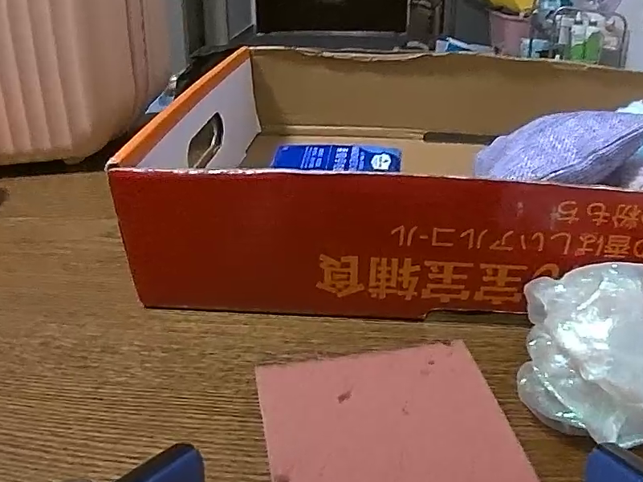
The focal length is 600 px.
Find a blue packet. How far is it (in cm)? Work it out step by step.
Pixel: (336, 155)
Edge pixels: (272, 158), (401, 158)
Size in the image = 401 - 272 = 129 px
Physical size ~ 7.4 cm
Depth = focal length * physical size / size in the image = 600 * 7.4 / 129 = 34.4 cm
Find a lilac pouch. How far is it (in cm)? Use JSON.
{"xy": [569, 142], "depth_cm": 26.6}
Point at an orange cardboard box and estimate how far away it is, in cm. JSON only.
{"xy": [400, 254], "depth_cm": 23.8}
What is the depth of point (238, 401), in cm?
21.8
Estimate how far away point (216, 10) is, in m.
3.49
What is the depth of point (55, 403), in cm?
21.1
